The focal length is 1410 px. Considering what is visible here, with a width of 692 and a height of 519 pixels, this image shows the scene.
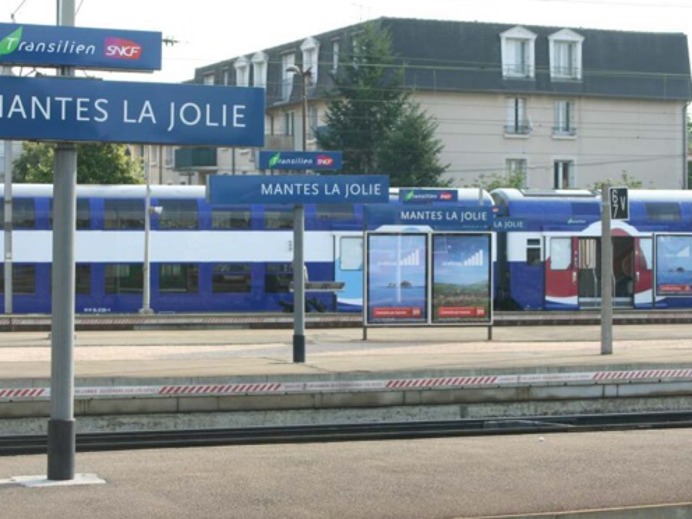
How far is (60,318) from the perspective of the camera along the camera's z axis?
11.1m

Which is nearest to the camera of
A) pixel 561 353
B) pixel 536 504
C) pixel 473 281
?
pixel 536 504

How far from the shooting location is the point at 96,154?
200 ft

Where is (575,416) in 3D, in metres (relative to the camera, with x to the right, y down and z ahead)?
(3.10, 2.12, 19.12)

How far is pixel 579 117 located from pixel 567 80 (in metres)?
1.97

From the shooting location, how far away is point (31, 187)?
39534 mm

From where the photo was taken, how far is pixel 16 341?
3016cm

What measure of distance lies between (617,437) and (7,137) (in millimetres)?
7290

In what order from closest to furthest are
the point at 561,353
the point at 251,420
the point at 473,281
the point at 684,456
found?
the point at 684,456 < the point at 251,420 < the point at 561,353 < the point at 473,281

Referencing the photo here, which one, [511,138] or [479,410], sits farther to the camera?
[511,138]

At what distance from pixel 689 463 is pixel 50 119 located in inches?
249

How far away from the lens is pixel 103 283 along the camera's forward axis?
40297mm

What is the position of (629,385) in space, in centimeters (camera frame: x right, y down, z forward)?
(403, 179, 2011)

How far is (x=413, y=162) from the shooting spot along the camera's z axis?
2475 inches

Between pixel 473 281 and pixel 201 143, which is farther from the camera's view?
pixel 473 281

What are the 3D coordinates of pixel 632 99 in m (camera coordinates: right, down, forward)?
(14.31, -7.97, 70.66)

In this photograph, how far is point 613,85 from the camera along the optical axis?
70281 mm

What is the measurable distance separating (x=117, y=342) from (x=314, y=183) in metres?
8.38

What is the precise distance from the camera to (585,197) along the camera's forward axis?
4183 centimetres

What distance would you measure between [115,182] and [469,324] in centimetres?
3363

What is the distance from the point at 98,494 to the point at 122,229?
1191 inches

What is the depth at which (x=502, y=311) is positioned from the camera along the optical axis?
40532 millimetres

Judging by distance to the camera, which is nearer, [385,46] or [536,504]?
[536,504]
